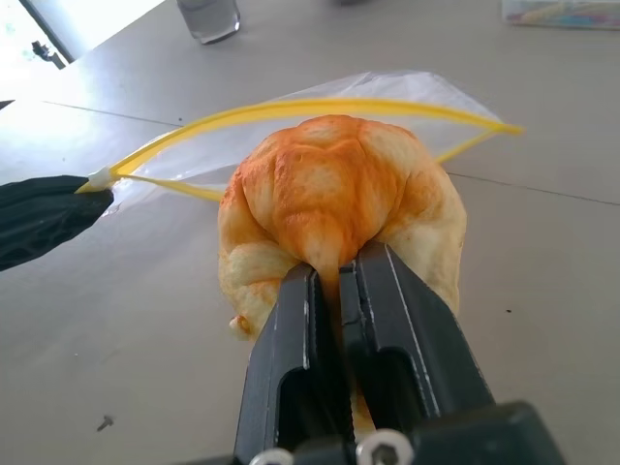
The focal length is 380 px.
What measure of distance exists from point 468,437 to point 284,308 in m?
0.038

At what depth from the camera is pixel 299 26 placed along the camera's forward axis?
0.386m

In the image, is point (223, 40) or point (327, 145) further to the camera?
point (223, 40)

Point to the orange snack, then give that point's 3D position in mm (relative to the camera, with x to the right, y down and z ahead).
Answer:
[334, 207], at (7, -6, 88)

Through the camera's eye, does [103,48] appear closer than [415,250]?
No

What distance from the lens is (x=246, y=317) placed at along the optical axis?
0.341 feet

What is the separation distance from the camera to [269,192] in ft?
0.315

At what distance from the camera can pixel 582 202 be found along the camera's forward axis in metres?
0.168

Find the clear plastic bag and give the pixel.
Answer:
[407,92]

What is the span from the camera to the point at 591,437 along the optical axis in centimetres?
11.2

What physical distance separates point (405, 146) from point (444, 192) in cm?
1.6

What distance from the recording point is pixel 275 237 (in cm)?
9.7

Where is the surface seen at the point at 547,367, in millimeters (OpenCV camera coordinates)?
(81, 45, 127)

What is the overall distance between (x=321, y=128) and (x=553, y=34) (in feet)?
0.866

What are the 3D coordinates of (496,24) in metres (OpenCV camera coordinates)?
(0.148, -0.162, 0.296)

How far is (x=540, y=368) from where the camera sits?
0.127 meters

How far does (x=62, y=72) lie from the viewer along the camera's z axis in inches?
19.06

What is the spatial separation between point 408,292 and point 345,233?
2.3cm

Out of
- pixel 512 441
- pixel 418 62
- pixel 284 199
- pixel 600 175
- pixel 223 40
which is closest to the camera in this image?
pixel 512 441
